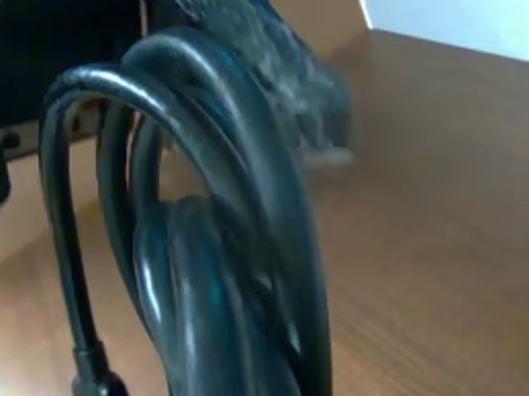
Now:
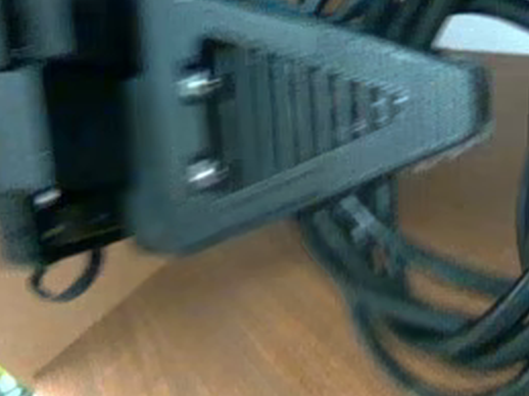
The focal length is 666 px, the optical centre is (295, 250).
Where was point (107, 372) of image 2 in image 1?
[6, 313]
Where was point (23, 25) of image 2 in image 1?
moved
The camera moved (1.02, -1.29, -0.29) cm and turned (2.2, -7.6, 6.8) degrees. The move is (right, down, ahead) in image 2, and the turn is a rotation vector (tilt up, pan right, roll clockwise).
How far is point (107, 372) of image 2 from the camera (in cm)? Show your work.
Match in image 1: (6, 313)
Lens distortion: small
Corrected for the turn = (6, 313) rotated by (-2.2, 7.6, -6.8) degrees = (115, 363)
Parallax in y = 363 - 372 = -9 px, too small to triangulate
Depth ≈ 86.8 cm
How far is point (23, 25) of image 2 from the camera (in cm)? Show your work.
Match in image 1: it moved, so can't triangulate
Depth ≈ 14.1 cm
